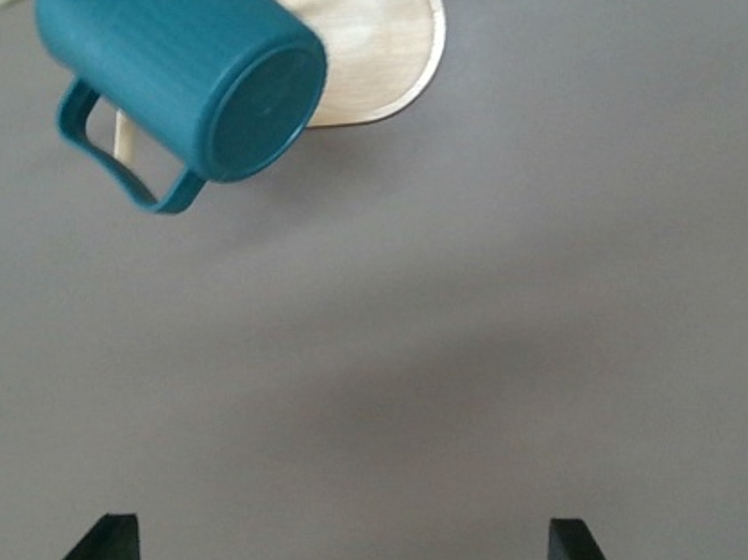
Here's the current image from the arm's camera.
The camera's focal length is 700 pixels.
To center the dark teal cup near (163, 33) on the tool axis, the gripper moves 8 cm left and 14 cm up.
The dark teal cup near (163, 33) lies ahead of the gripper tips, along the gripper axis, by 11 cm.
